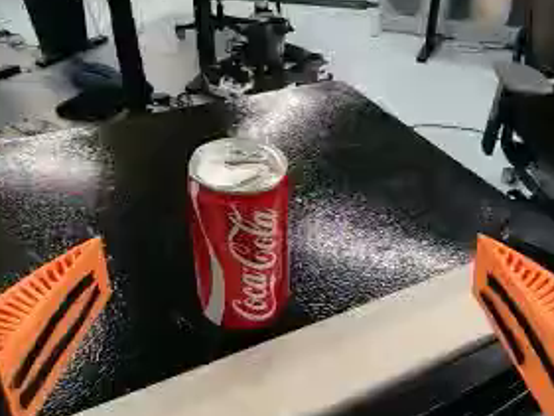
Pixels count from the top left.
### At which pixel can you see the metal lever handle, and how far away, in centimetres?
metal lever handle not visible

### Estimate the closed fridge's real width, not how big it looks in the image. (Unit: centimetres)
no closed fridge in view

### How wide is the red drink can from the gripper's point of view (centimetres)?
5.6

